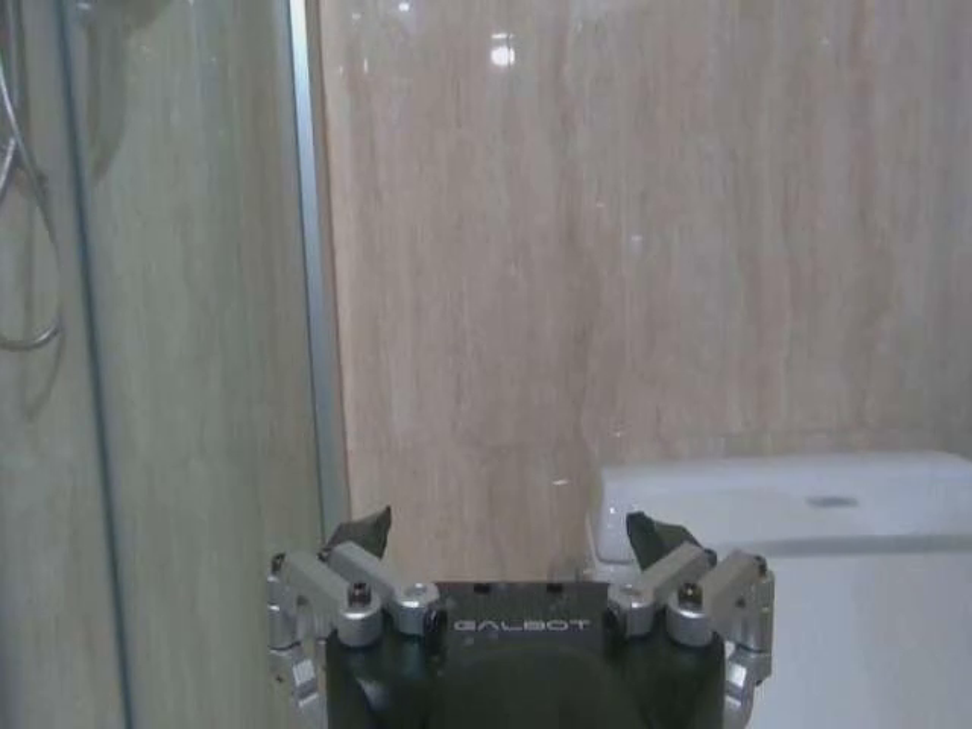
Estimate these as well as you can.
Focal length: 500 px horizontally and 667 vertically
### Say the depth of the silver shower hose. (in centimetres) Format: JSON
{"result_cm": 75.6}

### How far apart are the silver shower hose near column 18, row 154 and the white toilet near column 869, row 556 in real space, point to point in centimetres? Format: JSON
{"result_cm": 116.3}

